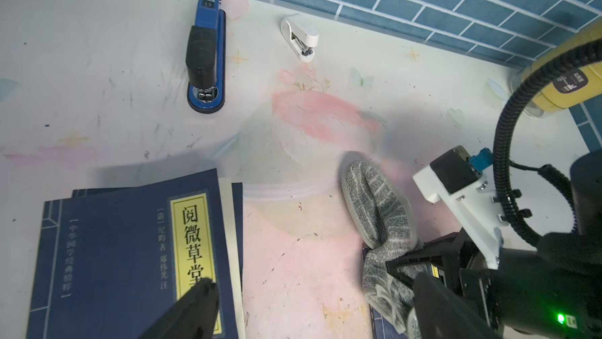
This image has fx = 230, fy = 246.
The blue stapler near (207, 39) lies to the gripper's left.
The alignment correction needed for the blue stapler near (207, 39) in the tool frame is 12 cm left and 8 cm up.
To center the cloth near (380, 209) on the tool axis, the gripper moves 8 cm right and 9 cm down.
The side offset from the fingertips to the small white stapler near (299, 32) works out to 2 cm left.
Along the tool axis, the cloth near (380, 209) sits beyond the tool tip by 15 cm.
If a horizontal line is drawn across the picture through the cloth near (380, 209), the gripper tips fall below it.
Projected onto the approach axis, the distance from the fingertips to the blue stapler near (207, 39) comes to 20 cm.
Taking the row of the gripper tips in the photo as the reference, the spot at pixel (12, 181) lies above it.
